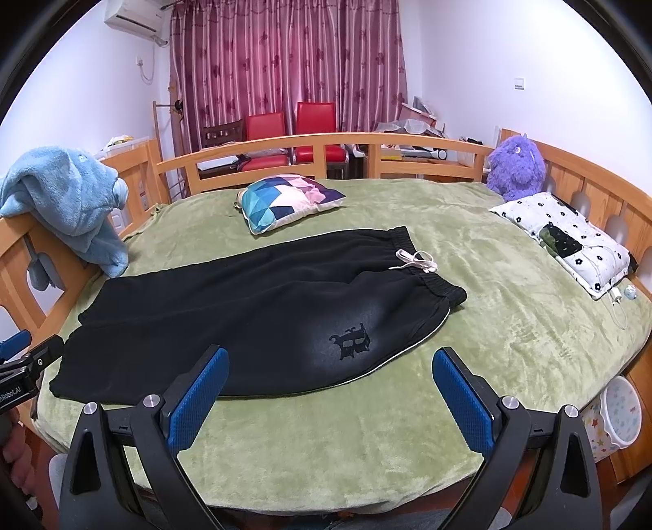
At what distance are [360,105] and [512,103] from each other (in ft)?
4.981

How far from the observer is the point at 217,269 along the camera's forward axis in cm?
60.4

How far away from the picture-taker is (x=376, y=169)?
3.877ft

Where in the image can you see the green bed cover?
(326, 449)

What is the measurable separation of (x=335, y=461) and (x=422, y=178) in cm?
135.6

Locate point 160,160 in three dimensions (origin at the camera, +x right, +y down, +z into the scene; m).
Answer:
(-0.914, -0.629, 1.008)

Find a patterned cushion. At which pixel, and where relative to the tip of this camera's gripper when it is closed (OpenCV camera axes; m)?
(285,200), offset (-0.151, -0.294, 0.668)

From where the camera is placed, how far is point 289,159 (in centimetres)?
181.5

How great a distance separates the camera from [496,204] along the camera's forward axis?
1.022 meters

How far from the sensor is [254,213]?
77.6 cm

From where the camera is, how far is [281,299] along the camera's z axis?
47.8cm

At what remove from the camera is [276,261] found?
0.620 meters

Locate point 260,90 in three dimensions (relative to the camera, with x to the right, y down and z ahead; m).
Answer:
(-0.677, -1.786, 1.840)

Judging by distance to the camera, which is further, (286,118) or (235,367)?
(286,118)

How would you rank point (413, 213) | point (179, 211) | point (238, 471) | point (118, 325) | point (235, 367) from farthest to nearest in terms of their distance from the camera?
point (179, 211), point (413, 213), point (118, 325), point (235, 367), point (238, 471)

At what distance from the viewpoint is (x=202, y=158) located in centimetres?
102.6

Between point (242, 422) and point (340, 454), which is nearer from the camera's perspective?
point (340, 454)

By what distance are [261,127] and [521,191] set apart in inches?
83.62

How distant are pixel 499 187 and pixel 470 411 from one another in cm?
146.2
